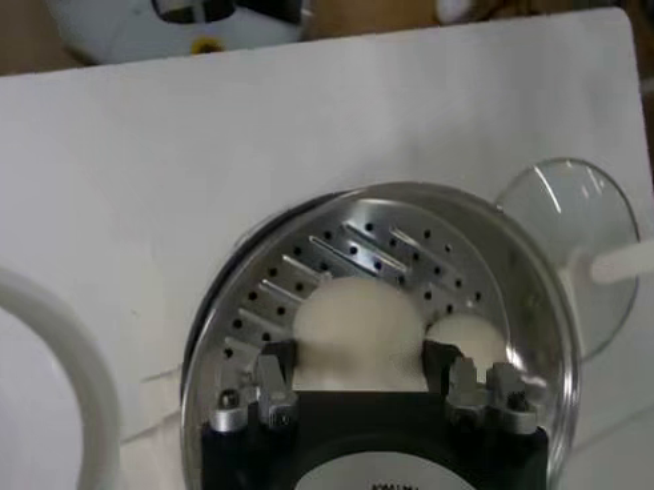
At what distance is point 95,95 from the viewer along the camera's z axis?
426 millimetres

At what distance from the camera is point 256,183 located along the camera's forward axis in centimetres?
47.7

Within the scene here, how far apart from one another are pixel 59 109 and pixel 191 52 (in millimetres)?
582

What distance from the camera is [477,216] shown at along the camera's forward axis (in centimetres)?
32.1

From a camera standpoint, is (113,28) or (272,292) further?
(113,28)

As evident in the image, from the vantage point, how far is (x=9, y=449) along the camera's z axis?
1.336 ft

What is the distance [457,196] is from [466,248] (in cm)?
9.7

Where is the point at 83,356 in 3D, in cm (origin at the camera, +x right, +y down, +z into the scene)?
(-23.8, 10.9, 43.0)

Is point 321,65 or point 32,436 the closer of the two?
point 32,436

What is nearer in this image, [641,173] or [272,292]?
[272,292]

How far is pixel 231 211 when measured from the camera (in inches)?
18.47

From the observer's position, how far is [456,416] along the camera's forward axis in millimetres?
150

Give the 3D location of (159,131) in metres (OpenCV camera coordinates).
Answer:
(-0.170, -0.115, 0.445)

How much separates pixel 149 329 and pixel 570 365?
1.273 feet

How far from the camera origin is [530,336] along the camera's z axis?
0.37 meters

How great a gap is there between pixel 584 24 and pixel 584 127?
0.15 m

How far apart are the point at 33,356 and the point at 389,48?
1.621 ft

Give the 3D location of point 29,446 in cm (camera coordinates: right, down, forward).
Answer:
(-27.7, 18.8, 40.9)

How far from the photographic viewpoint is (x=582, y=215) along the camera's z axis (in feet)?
2.03

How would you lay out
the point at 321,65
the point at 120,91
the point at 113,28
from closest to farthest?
the point at 120,91
the point at 321,65
the point at 113,28

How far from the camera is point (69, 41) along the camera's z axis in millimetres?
916

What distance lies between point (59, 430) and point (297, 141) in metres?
0.37

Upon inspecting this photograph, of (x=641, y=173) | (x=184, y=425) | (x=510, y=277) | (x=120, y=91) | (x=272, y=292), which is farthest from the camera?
(x=641, y=173)
